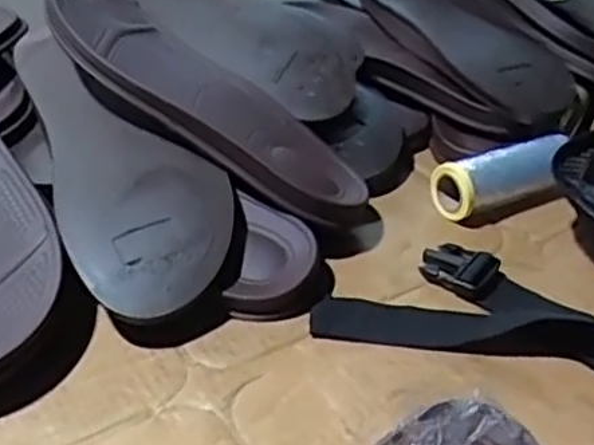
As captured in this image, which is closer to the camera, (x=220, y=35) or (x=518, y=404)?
(x=518, y=404)

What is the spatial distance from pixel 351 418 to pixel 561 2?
1.546 ft

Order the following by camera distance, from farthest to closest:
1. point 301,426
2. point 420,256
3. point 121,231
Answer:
point 420,256, point 121,231, point 301,426

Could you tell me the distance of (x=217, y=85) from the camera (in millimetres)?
525

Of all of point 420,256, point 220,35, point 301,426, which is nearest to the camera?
point 301,426

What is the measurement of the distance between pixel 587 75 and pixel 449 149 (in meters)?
0.15

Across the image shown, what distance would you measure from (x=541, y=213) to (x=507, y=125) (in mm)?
84

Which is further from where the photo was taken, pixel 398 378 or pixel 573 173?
pixel 573 173

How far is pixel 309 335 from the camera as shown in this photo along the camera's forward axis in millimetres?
439

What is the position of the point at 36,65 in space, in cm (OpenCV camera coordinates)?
(-18.2, -11.0, 53.6)

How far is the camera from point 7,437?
0.38m

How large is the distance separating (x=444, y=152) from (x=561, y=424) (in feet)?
0.79

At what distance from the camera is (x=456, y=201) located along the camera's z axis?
1.761 feet

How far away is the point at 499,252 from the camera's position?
507 millimetres

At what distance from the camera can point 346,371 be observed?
0.42 metres

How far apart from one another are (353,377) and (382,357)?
0.02 meters

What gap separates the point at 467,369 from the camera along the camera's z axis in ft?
1.40

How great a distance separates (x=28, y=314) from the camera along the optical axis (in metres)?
0.41

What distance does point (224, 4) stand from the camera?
60.8 cm

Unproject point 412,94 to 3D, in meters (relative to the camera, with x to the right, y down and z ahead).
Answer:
(0.094, -0.104, 0.623)

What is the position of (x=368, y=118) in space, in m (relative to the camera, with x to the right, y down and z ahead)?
(0.056, -0.081, 0.596)

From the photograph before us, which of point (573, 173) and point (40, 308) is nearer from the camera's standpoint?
point (40, 308)

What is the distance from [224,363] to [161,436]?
2.23 inches
